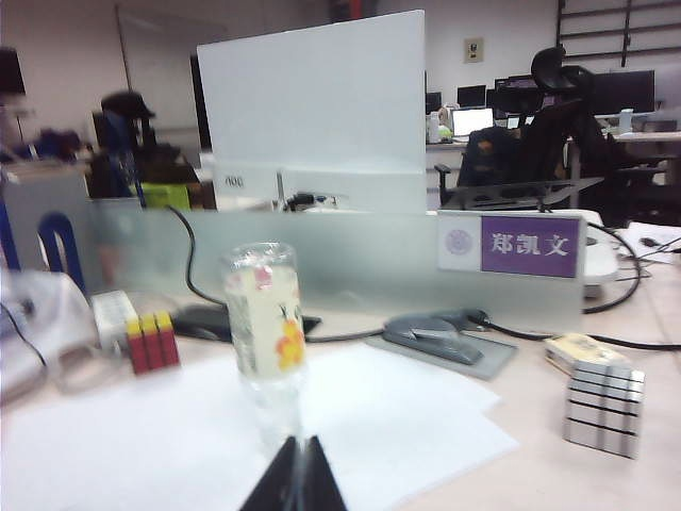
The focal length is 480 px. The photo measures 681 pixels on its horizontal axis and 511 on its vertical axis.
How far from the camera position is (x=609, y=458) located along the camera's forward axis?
0.434 meters

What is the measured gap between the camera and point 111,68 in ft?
15.056

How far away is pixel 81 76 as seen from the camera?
172.25 inches

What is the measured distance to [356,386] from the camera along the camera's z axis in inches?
22.65

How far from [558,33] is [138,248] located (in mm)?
5984

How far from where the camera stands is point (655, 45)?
524.6 cm

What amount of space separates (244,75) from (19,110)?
158.99 inches

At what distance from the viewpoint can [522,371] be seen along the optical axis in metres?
0.584

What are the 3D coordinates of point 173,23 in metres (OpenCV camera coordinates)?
(-1.778, -2.366, 5.006)

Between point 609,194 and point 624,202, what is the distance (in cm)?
10.2

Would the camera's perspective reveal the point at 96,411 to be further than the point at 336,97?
No

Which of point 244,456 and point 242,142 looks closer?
point 244,456

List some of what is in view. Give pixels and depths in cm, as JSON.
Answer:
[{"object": "bottle", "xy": [265, 335], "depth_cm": 41.1}]

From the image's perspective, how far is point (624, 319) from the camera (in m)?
0.697

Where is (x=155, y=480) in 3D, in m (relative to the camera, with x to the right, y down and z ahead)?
(-0.176, 0.209, 0.449)

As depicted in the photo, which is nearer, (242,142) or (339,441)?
(339,441)

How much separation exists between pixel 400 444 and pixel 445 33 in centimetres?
616.2

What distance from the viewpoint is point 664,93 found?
4020 mm
